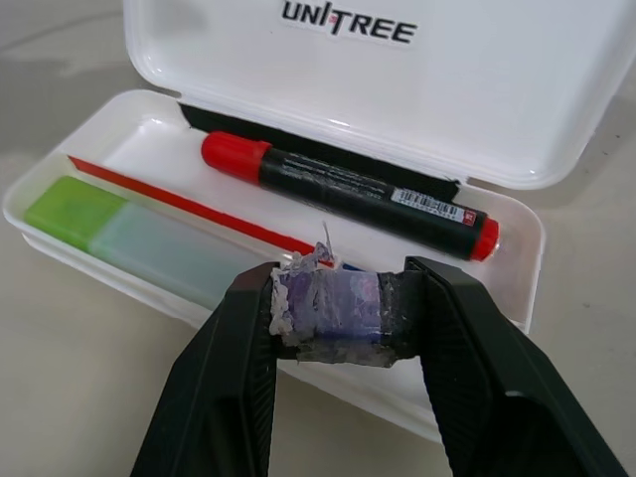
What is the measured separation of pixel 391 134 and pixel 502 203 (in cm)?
5.0

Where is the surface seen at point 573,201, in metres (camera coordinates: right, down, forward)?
(0.106, -0.016, 0.159)

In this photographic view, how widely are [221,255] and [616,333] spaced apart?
0.137 meters

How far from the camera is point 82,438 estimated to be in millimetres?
117

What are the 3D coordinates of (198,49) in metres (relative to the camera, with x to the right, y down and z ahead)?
(-0.051, -0.084, 0.171)

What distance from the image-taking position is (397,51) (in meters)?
0.141

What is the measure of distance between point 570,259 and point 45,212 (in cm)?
20.0

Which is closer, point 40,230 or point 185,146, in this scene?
point 40,230

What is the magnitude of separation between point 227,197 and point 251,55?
2.39 inches

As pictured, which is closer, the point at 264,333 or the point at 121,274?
the point at 264,333

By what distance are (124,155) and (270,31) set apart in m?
0.087

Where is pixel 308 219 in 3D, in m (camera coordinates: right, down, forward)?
(-0.002, -0.008, 0.158)

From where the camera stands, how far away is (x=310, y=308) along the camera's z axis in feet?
0.264

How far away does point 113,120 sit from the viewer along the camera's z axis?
7.15 inches

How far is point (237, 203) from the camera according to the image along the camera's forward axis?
16.5 cm

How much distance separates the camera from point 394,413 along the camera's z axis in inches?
4.04

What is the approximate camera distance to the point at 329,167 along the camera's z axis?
0.153 m

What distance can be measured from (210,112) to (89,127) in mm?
54

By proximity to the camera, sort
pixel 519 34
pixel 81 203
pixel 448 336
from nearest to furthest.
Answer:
1. pixel 448 336
2. pixel 519 34
3. pixel 81 203

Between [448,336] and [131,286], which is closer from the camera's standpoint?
[448,336]

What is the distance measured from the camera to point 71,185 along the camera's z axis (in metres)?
0.157

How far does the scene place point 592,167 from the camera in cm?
16.7

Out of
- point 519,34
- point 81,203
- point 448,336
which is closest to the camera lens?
point 448,336
